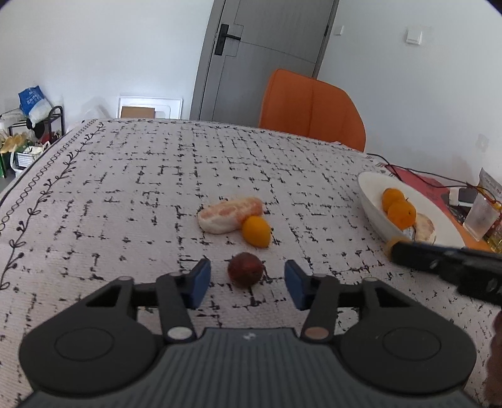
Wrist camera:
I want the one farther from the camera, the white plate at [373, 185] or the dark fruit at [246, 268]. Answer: I think the white plate.
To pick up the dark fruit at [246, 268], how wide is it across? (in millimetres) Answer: It measures about 25 mm.
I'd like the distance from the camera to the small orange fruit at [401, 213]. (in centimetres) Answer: Depth: 25.8 cm.
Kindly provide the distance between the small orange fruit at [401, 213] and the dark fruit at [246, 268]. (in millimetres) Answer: It comes to 228 mm.
